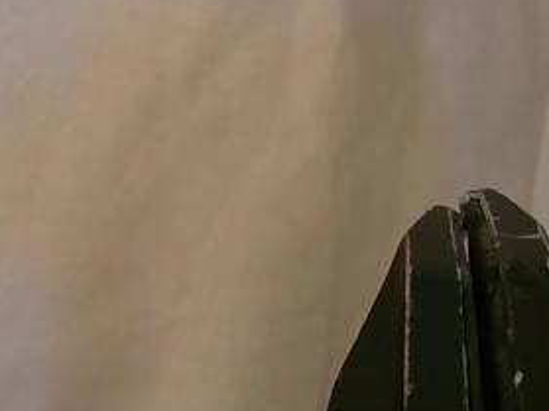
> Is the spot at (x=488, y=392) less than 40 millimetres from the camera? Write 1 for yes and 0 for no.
0
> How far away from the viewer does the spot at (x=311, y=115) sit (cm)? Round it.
15 centimetres.
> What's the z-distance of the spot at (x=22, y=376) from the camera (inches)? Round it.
5 inches.
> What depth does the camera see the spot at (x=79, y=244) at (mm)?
125 millimetres.
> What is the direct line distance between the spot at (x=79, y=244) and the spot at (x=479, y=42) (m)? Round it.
0.11 metres.
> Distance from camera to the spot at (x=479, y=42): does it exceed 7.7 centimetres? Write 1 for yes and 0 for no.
1
